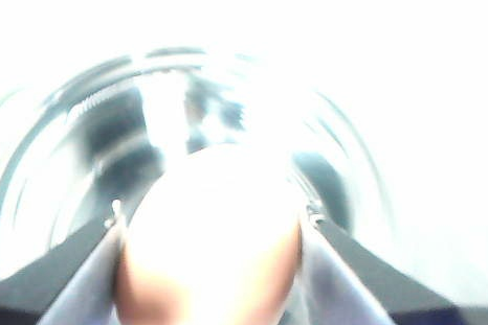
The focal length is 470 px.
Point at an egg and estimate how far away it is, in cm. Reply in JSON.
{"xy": [208, 260], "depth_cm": 10.5}
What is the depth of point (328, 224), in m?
0.119
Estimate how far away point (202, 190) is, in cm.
11.5
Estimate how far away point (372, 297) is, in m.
0.088
